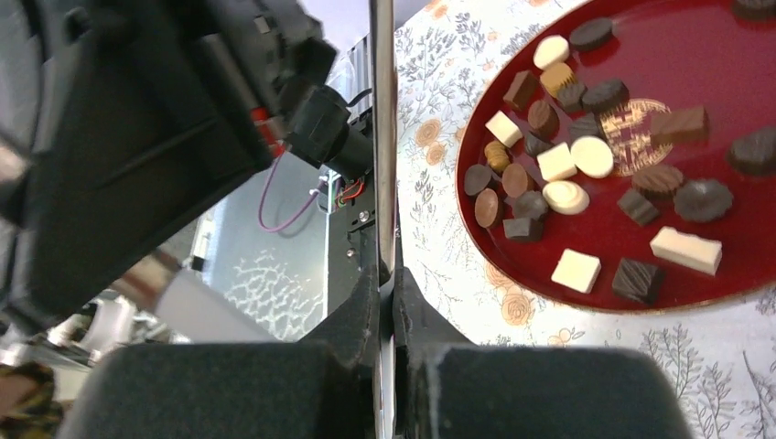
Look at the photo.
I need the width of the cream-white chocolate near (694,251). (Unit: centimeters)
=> Approximately 2.1 cm
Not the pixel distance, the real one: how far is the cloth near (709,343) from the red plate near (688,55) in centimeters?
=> Approximately 22.5 cm
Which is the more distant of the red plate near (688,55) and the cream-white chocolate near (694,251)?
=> The red plate
